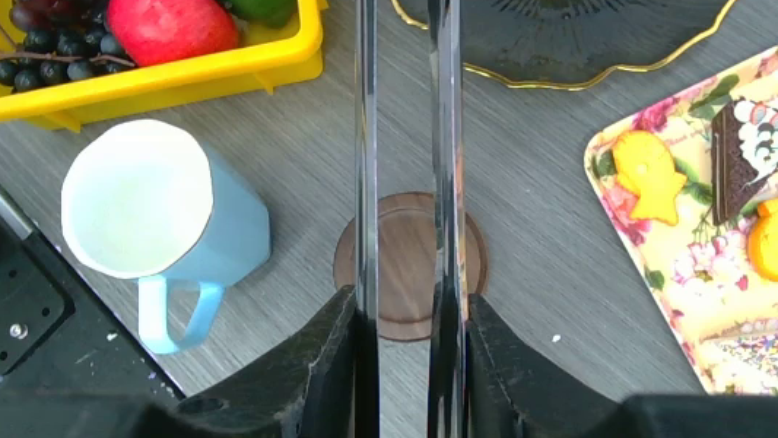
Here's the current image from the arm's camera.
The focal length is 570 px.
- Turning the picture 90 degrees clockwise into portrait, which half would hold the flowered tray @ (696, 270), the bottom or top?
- bottom
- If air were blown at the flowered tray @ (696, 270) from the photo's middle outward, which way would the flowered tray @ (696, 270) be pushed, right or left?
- right
